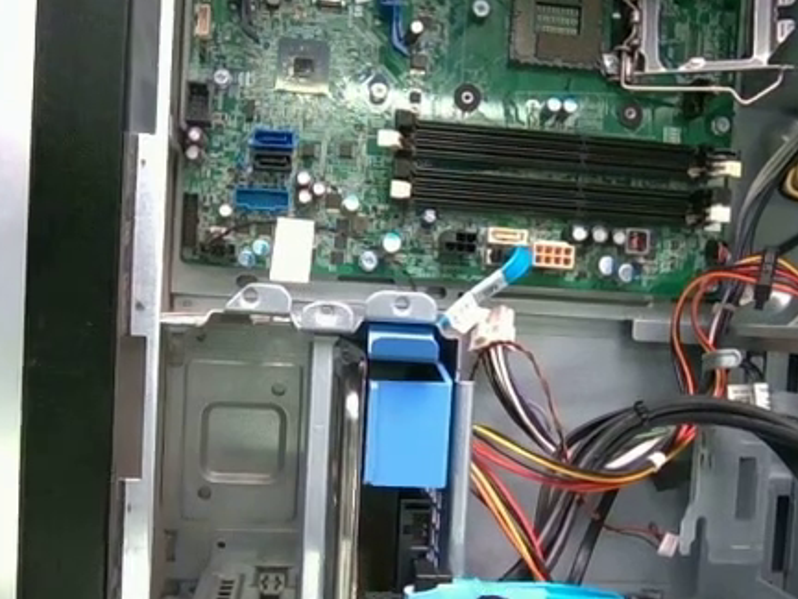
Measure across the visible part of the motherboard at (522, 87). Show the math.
Physical size ~ 24.4 cm
Opposite edges: (187, 75), (735, 95)
Size in pixels = sqrt((735 - 187)**2 + (95 - 75)**2) = 548 px
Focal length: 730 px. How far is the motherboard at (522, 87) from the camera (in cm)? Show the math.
Depth = focal length * physical size / size in pixels = 730 * 24.4 / 548 = 32.5 cm
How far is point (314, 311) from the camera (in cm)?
17.5
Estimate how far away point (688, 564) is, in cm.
35.6
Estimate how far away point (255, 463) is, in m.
0.329
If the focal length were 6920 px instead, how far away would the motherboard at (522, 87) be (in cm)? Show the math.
Depth = focal length * physical size / size in pixels = 6920 * 24.4 / 548 = 308.1 cm
